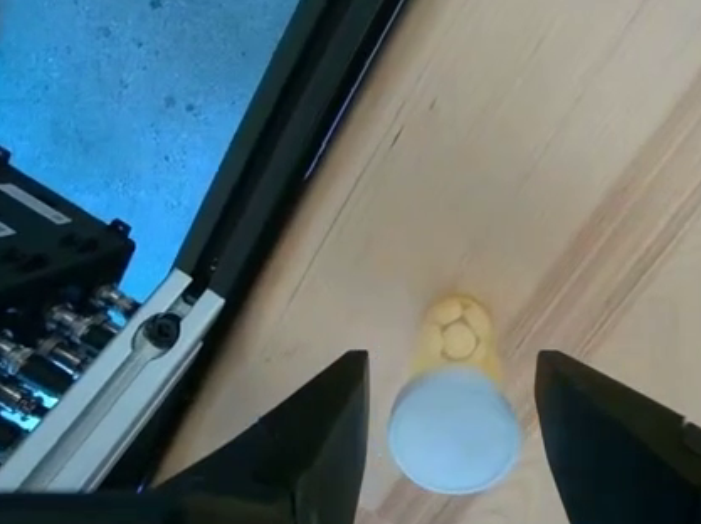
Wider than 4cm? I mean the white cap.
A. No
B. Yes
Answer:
A. No
